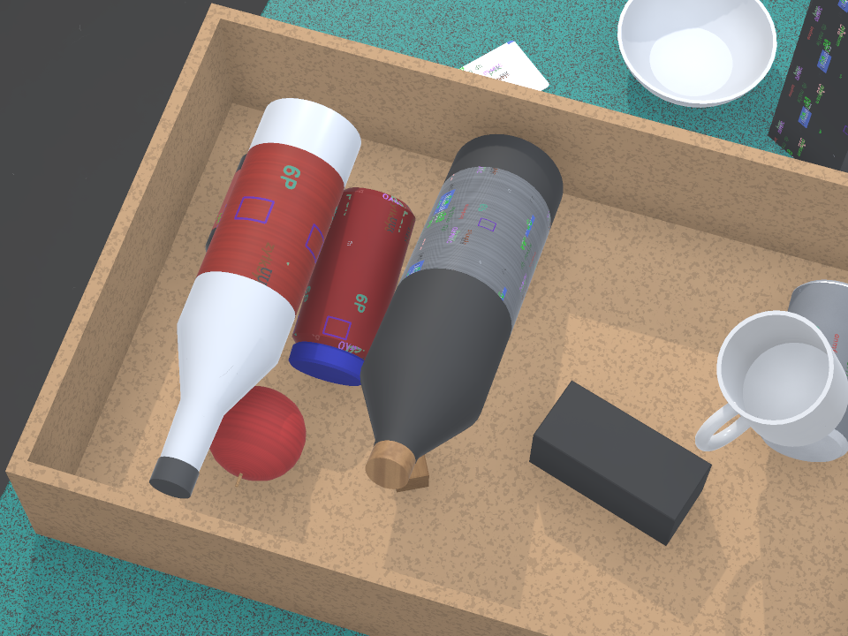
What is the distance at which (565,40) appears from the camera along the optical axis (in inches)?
63.06

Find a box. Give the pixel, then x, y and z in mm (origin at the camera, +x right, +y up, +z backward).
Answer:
(618, 462), at (138, -102, -1374)

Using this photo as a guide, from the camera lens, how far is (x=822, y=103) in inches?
57.87

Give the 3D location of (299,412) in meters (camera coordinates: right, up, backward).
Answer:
(-0.089, -0.068, -1.393)

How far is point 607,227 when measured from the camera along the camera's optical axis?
1.519 metres

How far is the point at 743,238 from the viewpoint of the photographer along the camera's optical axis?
150.8 centimetres

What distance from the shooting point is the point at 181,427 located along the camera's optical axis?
1.324m

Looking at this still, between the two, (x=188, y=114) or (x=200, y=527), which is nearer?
(x=200, y=527)

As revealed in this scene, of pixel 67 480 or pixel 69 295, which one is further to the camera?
pixel 69 295

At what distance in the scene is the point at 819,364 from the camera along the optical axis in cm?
137.6

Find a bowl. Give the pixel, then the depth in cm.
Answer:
(697, 48), 159.5 cm

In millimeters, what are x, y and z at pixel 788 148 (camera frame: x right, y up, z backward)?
(292, 135, -1550)

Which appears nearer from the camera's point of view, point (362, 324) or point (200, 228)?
point (362, 324)

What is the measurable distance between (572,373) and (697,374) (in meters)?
0.094

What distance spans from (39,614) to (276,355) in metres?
0.252

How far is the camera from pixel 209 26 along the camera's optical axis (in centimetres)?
145.8

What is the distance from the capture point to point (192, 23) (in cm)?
273.4

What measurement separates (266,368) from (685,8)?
1.644 ft

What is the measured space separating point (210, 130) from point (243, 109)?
0.162 feet
